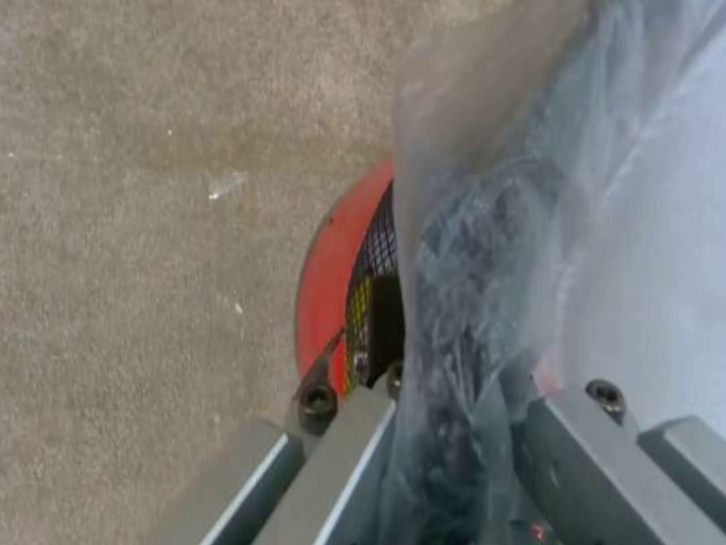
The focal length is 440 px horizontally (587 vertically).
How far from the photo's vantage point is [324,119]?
0.466 m

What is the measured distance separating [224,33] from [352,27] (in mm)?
142

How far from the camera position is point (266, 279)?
409 millimetres

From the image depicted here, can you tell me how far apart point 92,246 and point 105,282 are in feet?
0.088

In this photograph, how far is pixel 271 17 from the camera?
471 millimetres

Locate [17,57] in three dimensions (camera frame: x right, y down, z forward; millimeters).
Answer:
(-312, -146, 410)

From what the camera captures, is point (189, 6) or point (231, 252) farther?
point (189, 6)

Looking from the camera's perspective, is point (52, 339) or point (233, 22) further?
point (233, 22)

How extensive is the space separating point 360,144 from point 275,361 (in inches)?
7.71

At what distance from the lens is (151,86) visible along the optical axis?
1.404 feet

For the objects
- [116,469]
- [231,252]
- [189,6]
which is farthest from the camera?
[189,6]

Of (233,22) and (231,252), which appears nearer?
(231,252)

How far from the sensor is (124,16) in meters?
0.448

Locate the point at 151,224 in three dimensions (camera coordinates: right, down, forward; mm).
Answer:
(-185, -32, 393)

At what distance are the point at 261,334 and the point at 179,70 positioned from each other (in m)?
0.213

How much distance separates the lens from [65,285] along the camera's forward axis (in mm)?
369

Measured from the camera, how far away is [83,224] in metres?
0.383

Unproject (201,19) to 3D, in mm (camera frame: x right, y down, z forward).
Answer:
(-164, -193, 452)

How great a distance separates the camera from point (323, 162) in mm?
455

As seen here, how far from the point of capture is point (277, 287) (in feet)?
1.346

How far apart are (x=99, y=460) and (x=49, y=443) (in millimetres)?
36

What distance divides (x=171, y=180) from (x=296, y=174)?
0.371ft

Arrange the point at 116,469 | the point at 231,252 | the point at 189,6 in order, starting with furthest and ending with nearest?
the point at 189,6 > the point at 231,252 > the point at 116,469
